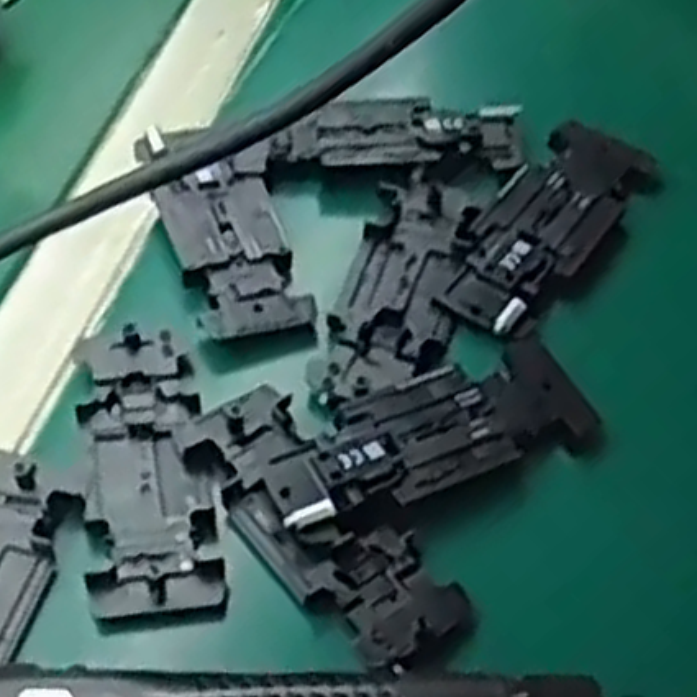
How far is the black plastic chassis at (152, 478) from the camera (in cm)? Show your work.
Endpoints: (125, 325), (170, 619)
True size ≈ 11.1 cm
Size in pixels = √((170 - 125)² + (619 - 325)²) = 297 px
Focal length ≈ 1270 px
Depth = focal length × true size / size in pixels = 1270 × 11.1 / 297 = 47.5 cm
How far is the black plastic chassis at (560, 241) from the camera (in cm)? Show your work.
Endpoints: (450, 313), (626, 143)
True size ≈ 10.4 cm
Size in pixels = √((626 - 450)² + (313 - 143)²) = 245 px
Depth = focal length × true size / size in pixels = 1270 × 10.4 / 245 = 53.9 cm
